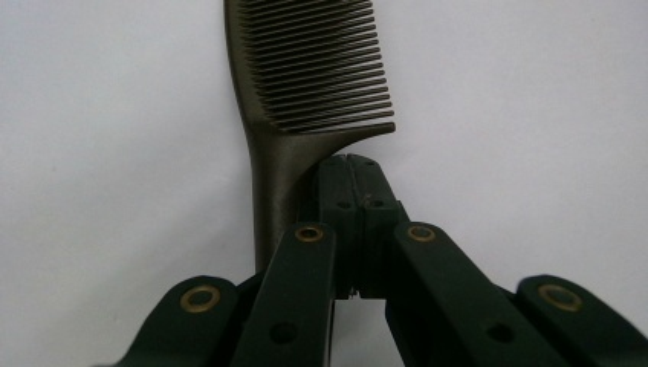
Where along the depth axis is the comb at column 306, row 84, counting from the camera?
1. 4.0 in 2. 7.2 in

1.

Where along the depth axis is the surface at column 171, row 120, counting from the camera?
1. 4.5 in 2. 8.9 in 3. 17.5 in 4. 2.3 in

1.

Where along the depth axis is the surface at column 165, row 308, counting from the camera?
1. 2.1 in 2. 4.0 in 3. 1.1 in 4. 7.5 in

1.

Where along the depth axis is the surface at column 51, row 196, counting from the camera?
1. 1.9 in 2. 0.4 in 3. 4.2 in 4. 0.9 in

3.

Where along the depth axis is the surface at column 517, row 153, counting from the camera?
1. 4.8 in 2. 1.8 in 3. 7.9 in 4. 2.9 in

1.

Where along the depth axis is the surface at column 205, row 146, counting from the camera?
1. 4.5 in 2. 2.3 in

1.

